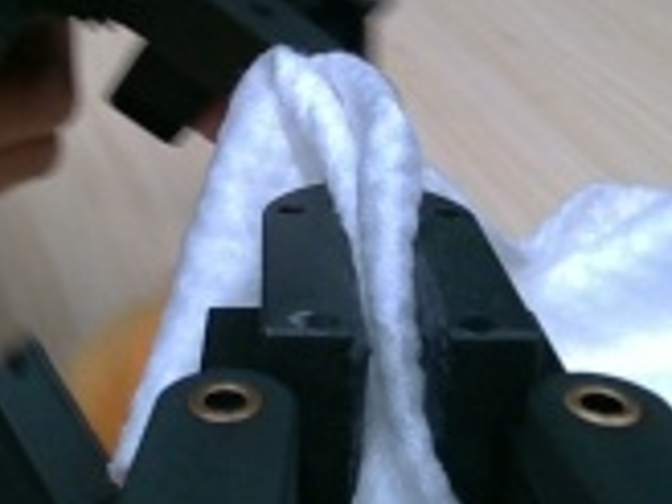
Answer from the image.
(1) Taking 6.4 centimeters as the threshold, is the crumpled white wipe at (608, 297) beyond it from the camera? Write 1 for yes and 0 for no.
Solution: 1
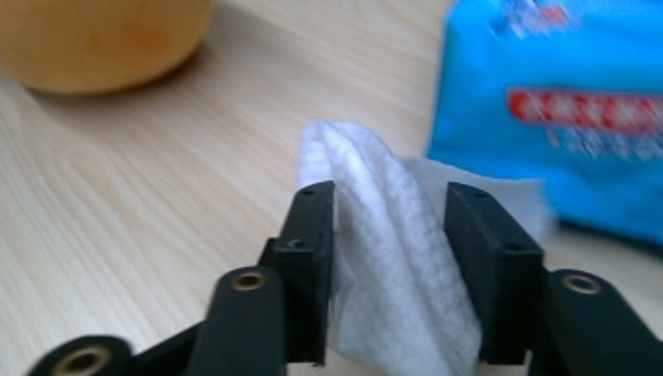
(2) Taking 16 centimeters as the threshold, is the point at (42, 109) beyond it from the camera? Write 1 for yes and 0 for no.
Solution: 1
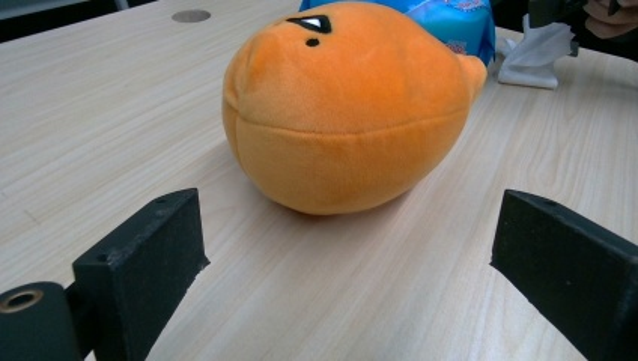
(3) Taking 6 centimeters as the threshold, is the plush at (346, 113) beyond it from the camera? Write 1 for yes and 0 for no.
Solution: 1
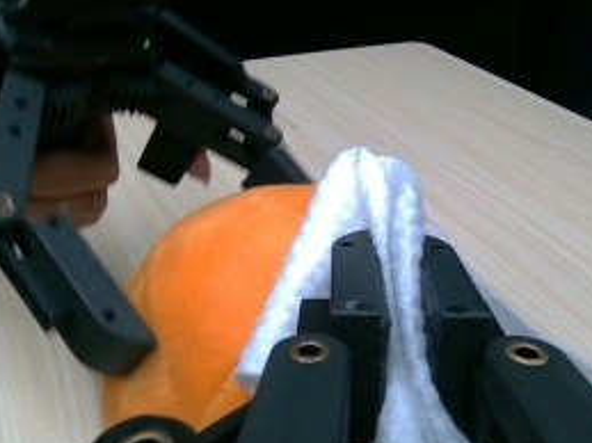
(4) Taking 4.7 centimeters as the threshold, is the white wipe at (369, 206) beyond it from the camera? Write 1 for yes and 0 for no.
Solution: 1
